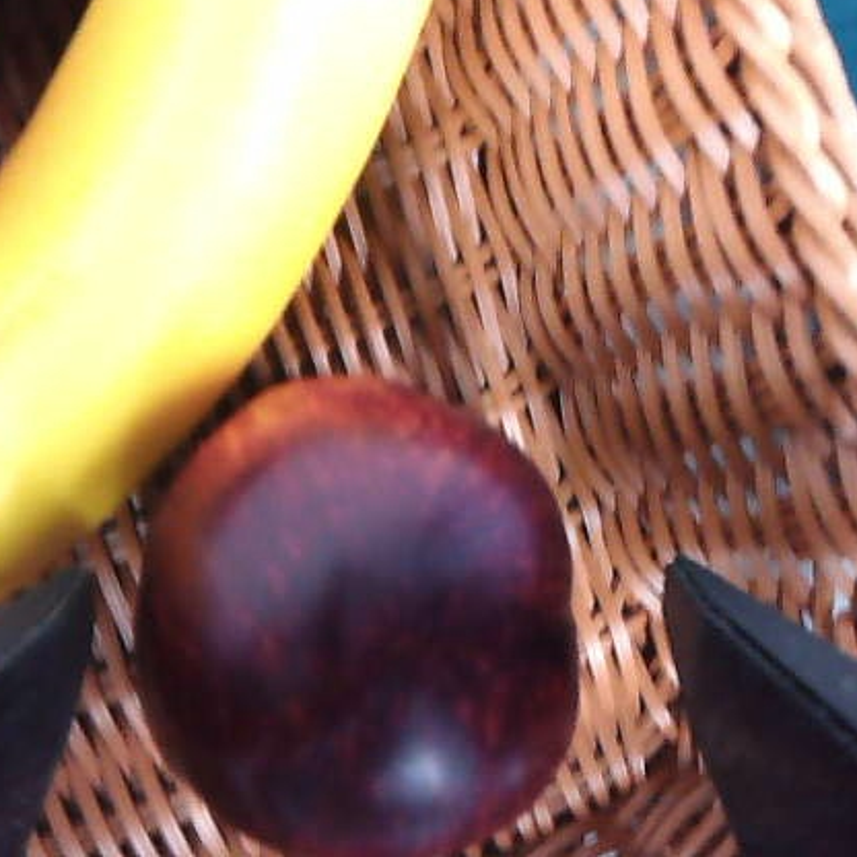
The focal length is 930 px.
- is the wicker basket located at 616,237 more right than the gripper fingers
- yes
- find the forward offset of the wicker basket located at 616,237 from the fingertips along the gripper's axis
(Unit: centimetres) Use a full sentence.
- The approach depth from the fingertips to the wicker basket located at 616,237 is about 3.5 centimetres.
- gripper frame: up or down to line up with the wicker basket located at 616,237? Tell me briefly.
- Shift up.
